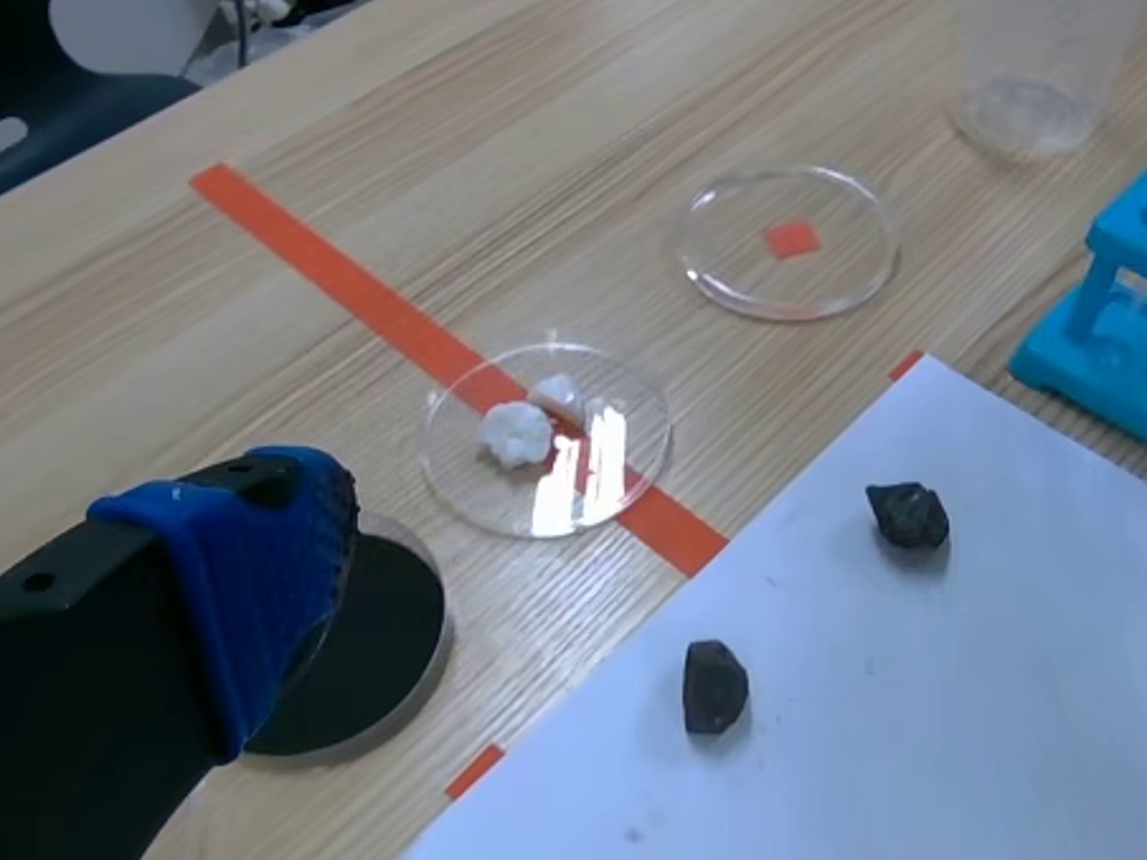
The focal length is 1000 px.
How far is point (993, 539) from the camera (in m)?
0.34
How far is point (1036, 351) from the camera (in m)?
0.37
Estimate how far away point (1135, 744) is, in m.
0.29
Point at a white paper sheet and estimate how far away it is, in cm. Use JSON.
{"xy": [975, 851], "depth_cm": 27.8}
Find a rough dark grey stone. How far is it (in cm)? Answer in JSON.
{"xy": [914, 521], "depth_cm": 32.2}
